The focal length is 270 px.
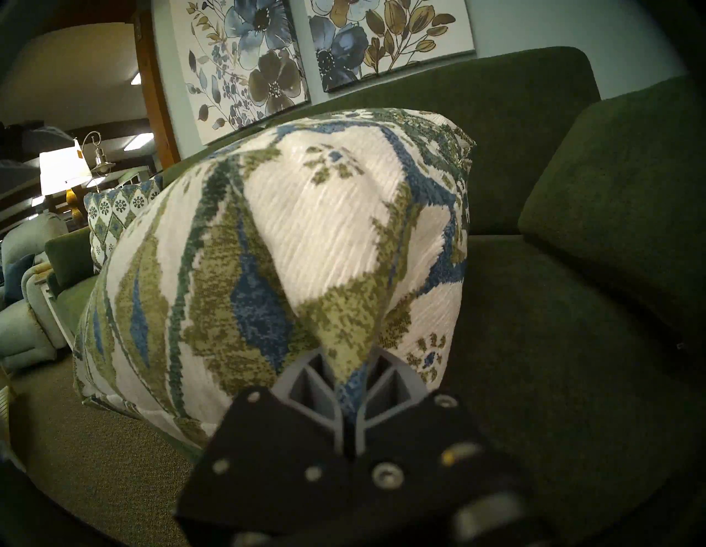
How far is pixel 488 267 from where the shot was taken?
0.390 metres

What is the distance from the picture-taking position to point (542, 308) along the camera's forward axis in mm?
262

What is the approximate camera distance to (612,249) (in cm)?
19.9

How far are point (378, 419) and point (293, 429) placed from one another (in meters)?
0.023

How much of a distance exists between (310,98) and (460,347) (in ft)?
4.132

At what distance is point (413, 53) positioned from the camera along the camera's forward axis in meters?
0.864

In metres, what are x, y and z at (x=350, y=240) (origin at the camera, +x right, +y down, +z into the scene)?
(0.001, -0.010, 0.090)

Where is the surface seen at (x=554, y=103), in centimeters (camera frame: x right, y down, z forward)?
(44.0, -35.7, 47.7)

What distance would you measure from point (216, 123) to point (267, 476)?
1.770 m

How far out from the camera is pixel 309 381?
8.9 centimetres

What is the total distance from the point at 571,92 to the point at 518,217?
309 millimetres

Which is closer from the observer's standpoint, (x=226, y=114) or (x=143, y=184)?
(x=143, y=184)

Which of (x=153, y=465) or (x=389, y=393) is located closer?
(x=389, y=393)

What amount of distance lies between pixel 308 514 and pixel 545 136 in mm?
691

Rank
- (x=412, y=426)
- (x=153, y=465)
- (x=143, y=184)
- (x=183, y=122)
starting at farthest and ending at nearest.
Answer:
(x=183, y=122), (x=143, y=184), (x=153, y=465), (x=412, y=426)

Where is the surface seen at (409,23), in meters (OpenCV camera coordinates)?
(0.221, -0.888, 0.819)

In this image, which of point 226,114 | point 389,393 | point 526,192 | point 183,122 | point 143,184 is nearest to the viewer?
point 389,393

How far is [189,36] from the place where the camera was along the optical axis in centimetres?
121.9

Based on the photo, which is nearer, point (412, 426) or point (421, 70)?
point (412, 426)

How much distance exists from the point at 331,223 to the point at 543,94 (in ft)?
2.259

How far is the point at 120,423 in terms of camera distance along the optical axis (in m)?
0.933

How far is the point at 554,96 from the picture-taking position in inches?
18.72

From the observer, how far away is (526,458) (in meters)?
0.145
